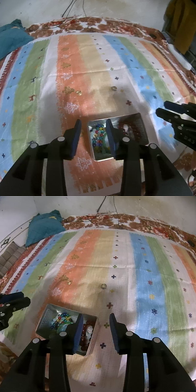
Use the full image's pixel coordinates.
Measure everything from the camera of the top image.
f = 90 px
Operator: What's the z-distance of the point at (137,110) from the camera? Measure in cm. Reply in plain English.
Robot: From the viewpoint of this photo, the point at (137,110) is 29 centimetres away.
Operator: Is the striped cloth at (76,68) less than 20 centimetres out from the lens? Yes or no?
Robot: no
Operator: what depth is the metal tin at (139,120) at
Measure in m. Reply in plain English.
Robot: The metal tin at (139,120) appears at a camera distance of 0.22 metres.
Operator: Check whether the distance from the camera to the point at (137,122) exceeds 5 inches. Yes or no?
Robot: yes
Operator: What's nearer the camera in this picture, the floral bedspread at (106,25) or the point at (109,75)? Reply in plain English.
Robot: Comparing the floral bedspread at (106,25) and the point at (109,75), the smaller distance from the camera belongs to the point at (109,75).
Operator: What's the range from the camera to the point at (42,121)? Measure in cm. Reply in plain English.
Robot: Along the camera's viewing axis, the point at (42,121) is 23 centimetres out.
